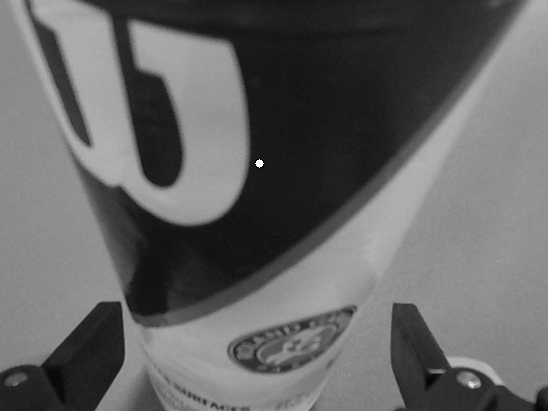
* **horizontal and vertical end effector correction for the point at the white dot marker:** right 0.5 centimetres; up 6.8 centimetres
